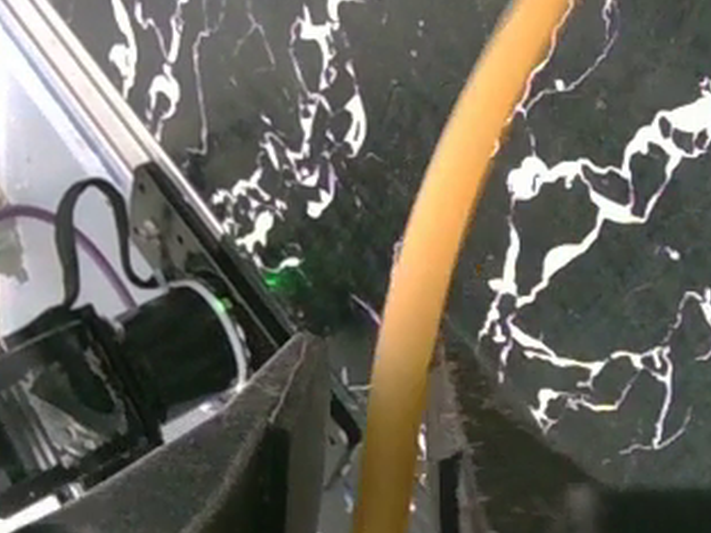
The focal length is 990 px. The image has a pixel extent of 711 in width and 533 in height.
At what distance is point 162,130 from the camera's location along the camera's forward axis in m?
0.523

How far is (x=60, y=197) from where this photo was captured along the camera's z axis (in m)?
0.694

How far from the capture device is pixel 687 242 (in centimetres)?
28.0

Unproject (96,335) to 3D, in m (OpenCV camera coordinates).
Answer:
(-0.122, 0.033, 0.480)

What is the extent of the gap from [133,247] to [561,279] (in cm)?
35.2

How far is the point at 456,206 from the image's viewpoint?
5.33 inches

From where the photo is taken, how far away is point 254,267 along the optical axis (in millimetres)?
506

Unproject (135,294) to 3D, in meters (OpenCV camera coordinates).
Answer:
(-0.138, 0.018, 0.638)

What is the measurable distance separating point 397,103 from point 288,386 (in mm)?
255

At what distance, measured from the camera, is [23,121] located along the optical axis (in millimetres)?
692

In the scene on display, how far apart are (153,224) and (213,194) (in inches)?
3.04

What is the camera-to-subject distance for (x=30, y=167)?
718 millimetres

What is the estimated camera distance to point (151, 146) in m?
0.545

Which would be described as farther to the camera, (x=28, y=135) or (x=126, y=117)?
(x=28, y=135)

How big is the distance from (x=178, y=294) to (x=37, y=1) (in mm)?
215

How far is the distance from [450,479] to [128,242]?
51.5 cm

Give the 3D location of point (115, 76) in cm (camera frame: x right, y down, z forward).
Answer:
(-13.0, -10.4, 54.3)

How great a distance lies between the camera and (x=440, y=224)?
5.29 inches

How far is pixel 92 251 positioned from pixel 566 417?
398 mm
